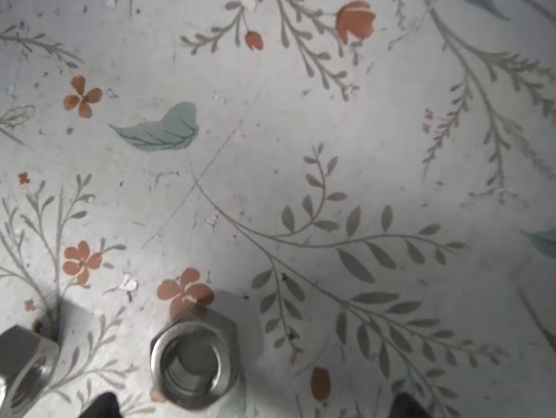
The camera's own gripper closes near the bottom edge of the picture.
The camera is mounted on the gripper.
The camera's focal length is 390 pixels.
<question>Check whether the silver nut at (14, 368) sits less than 14 centimetres away from the jaw tips.</question>
<answer>Yes</answer>
